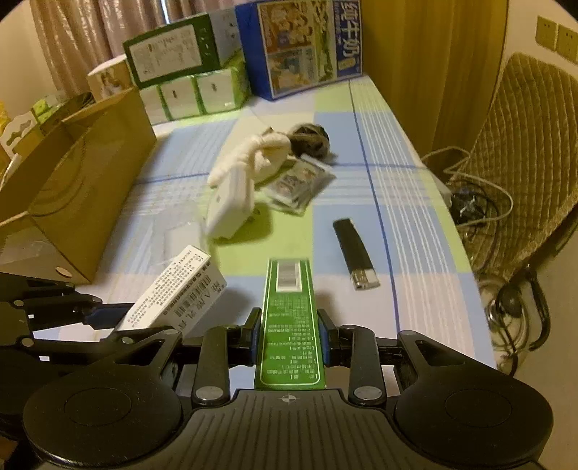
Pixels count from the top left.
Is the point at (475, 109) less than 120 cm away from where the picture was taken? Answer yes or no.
Yes.
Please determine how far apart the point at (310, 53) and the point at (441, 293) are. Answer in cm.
Around 52.8 cm, point to point.
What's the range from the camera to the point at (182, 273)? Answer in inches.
Somewhere near 7.3 in.
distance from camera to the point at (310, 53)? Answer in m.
0.465 m or so.
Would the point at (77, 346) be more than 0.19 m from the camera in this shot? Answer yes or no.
No.
